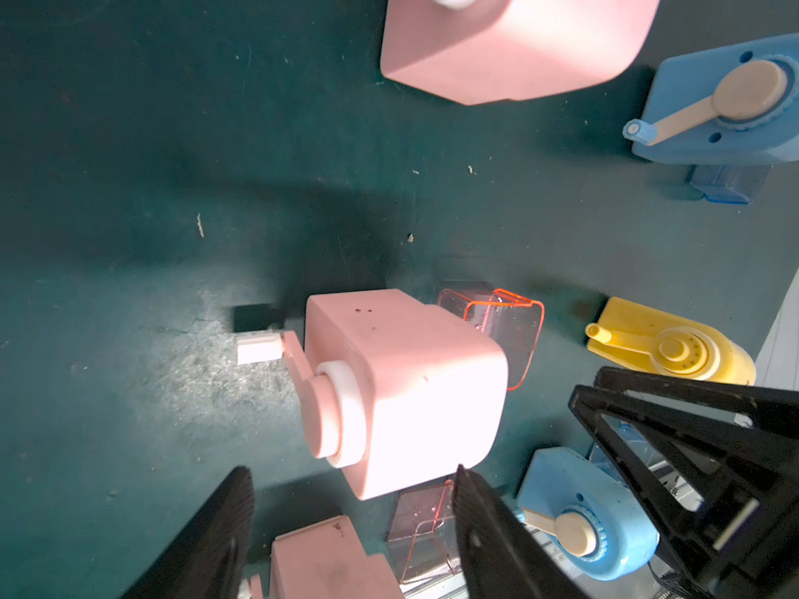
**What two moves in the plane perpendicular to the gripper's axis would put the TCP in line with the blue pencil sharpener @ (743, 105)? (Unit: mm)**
It's 209mm to the right and 92mm up.

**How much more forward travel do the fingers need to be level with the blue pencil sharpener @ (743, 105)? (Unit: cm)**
14.5cm forward.

